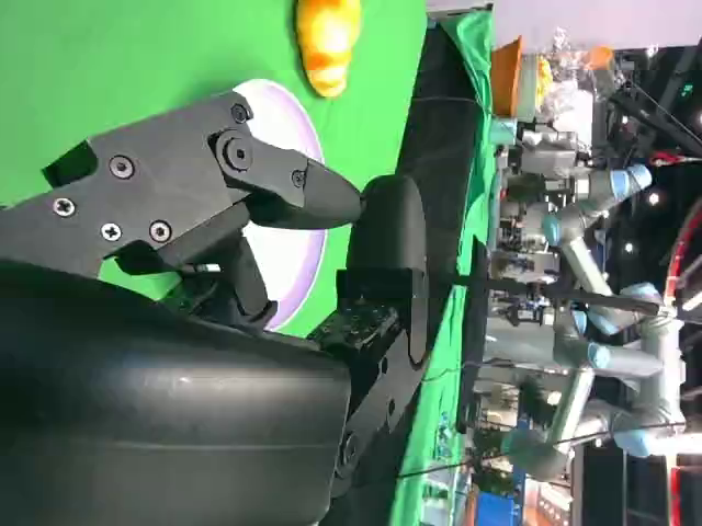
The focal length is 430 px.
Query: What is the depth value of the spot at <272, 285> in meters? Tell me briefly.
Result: The spot at <272, 285> sits about 0.387 meters away.
